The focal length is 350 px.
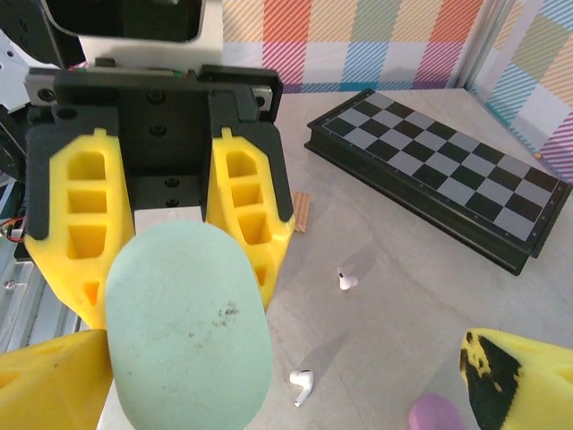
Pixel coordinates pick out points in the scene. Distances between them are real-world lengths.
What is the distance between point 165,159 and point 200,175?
1.8 cm

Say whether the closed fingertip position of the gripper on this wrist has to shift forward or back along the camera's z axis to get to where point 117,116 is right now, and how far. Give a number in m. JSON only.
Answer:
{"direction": "forward", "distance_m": 0.027}

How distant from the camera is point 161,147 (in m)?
0.155

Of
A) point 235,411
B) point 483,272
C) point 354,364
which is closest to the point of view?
point 235,411

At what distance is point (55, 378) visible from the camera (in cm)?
7.1

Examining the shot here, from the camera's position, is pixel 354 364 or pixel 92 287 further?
pixel 354 364

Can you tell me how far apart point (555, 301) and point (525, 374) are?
0.455 m

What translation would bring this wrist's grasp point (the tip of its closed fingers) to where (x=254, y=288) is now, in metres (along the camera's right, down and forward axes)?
(-0.009, -0.015, 0.004)

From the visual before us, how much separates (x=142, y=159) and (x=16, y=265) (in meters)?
0.351

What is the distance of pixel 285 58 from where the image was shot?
704 mm

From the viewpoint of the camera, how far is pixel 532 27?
642 mm

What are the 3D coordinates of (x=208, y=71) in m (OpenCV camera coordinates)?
(-0.034, -0.066, 0.159)

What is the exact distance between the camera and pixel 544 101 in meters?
0.626

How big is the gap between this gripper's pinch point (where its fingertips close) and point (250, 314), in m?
0.013

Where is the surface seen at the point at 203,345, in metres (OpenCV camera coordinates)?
(-0.019, 0.032, 0.086)

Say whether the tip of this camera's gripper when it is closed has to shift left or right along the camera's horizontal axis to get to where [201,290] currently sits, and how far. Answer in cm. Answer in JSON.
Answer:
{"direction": "left", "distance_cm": 2.2}

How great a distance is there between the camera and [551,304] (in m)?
0.417

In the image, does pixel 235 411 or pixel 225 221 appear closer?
pixel 235 411

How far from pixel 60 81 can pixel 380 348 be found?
356mm

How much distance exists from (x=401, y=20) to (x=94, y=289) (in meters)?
0.775

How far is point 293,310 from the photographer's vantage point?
0.389 metres

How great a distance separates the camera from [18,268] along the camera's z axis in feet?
1.297

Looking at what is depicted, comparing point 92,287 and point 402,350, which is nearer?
point 92,287

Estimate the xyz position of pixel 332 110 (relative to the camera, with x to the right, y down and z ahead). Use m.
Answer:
(0.084, -0.176, 0.586)

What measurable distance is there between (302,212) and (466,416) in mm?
281

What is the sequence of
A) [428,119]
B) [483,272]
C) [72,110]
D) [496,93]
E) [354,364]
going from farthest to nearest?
1. [496,93]
2. [428,119]
3. [483,272]
4. [354,364]
5. [72,110]

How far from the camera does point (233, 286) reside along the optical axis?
3.72 inches
